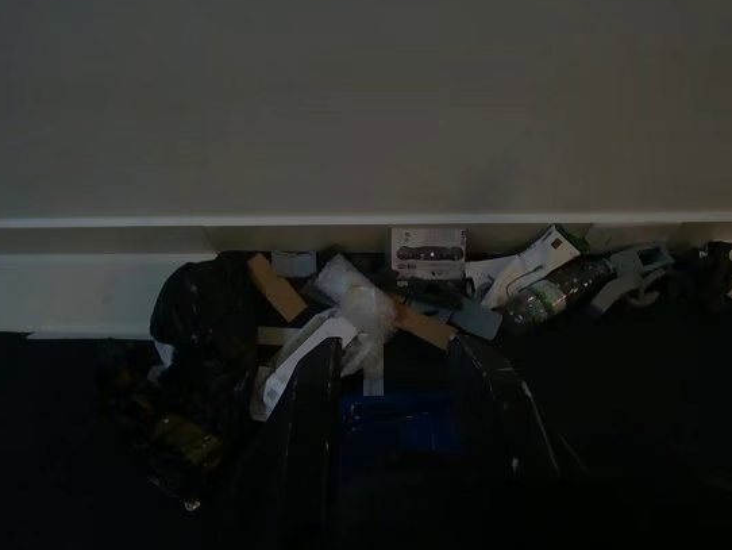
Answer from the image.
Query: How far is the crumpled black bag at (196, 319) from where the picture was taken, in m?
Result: 0.775m.
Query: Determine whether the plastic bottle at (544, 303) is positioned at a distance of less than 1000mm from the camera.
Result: Yes.
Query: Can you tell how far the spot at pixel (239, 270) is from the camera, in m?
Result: 0.848m.
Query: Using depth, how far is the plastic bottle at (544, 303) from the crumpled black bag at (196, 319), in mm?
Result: 500mm.
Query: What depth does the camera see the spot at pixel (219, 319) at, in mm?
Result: 778mm.
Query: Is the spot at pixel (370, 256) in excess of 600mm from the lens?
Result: Yes.
